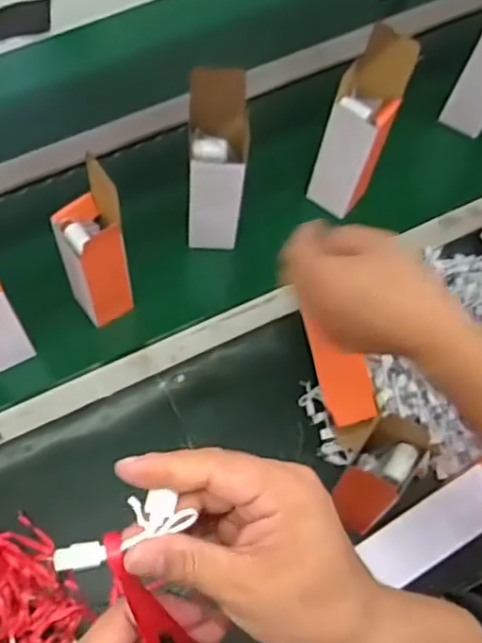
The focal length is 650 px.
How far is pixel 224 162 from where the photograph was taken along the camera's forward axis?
0.80 metres

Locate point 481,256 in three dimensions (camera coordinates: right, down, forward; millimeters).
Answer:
(336, -85, 965)

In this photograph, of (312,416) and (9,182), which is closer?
(312,416)

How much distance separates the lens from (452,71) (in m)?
1.02

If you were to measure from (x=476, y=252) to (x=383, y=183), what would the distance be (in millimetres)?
225

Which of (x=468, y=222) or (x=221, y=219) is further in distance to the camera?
(x=468, y=222)

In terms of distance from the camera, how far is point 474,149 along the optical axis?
3.492 ft

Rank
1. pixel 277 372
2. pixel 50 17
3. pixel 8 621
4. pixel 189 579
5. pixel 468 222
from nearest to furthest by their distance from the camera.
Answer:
pixel 189 579, pixel 50 17, pixel 8 621, pixel 277 372, pixel 468 222

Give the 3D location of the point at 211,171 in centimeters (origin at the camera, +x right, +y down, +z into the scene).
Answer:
(-3.7, -17.3, 80.8)

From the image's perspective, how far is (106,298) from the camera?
31.24 inches

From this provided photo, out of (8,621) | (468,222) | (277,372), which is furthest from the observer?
(468,222)

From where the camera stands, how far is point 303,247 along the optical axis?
52.7 cm

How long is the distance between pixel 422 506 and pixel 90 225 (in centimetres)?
48.3

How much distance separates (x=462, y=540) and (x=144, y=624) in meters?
0.48

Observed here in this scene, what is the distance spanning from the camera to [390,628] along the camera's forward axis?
30.8cm

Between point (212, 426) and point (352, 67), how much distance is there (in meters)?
0.46

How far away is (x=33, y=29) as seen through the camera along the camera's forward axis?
1.302 feet

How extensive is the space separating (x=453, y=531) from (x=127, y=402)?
1.350ft

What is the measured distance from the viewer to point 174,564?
289 millimetres

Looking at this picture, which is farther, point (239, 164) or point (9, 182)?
point (9, 182)

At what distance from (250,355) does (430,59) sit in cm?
52.2

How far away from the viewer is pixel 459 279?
0.90m

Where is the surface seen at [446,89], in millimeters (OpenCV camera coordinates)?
(297, -331, 1037)
